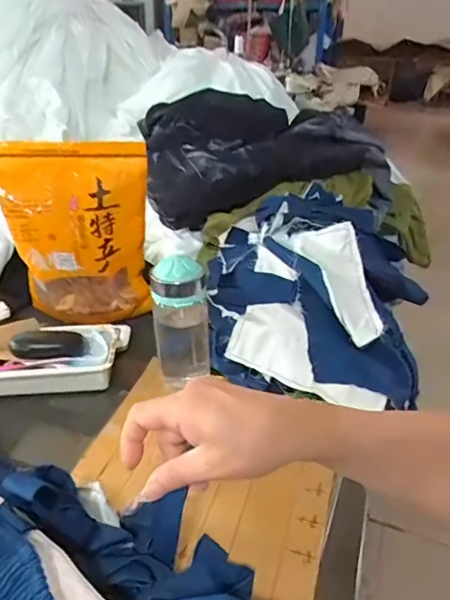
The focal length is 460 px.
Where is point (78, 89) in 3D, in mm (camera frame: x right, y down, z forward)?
(-324, -465, 1025)

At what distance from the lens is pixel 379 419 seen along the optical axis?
0.347 metres

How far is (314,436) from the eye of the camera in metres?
0.308

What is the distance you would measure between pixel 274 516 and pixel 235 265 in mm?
332

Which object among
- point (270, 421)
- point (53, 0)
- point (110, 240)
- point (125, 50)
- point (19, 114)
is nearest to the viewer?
point (270, 421)

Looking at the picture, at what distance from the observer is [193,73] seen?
107.2 cm

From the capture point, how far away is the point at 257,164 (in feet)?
2.794

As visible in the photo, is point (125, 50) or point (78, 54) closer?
point (78, 54)

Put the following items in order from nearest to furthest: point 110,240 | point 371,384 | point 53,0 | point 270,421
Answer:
1. point 270,421
2. point 371,384
3. point 110,240
4. point 53,0

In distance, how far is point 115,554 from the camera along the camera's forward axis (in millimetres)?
372

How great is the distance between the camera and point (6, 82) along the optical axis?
93.9cm

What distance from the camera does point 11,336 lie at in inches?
25.46

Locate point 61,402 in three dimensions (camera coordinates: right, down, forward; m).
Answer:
(-0.207, 0.129, 0.587)

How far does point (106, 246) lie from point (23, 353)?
0.180m

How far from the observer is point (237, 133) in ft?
3.182

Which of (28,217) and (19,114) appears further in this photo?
(19,114)

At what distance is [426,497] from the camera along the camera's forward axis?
1.121 ft

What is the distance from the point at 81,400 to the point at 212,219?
0.406 metres

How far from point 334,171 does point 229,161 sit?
282 mm

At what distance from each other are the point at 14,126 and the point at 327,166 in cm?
65.2

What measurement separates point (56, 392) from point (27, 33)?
2.619ft

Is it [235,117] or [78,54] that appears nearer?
[235,117]

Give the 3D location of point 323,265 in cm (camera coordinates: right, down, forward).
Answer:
(13.5, -4.7, 63.3)
